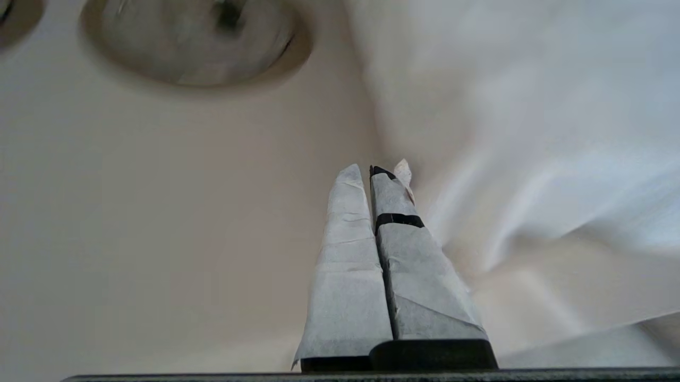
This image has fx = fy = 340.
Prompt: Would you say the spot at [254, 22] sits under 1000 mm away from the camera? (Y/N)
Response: Y

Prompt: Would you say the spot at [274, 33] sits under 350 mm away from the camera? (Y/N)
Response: N

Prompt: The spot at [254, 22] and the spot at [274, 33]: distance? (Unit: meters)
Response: About 0.033 m

